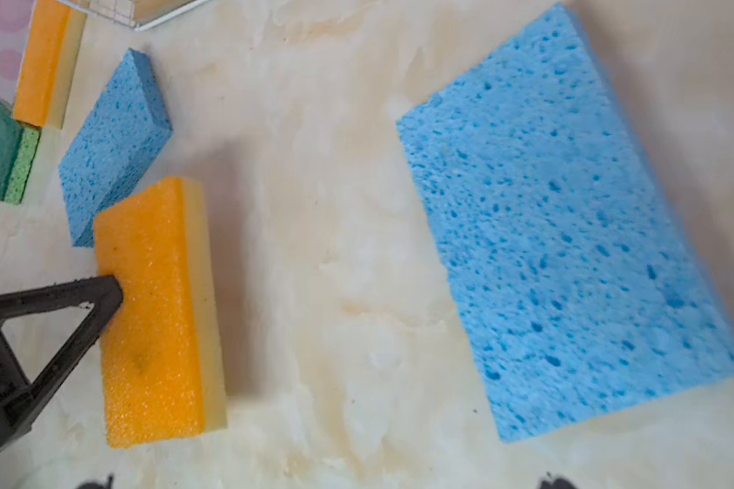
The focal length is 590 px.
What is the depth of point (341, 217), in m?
0.273
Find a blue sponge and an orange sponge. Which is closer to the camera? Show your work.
Blue sponge: at (592, 315), depth ≈ 17.7 cm
Orange sponge: at (58, 24), depth ≈ 51.6 cm
Comparison: 17.7 < 51.6
Answer: blue sponge
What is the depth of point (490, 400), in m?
0.196
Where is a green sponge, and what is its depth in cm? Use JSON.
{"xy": [6, 141], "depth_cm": 55.1}
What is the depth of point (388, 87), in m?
0.266
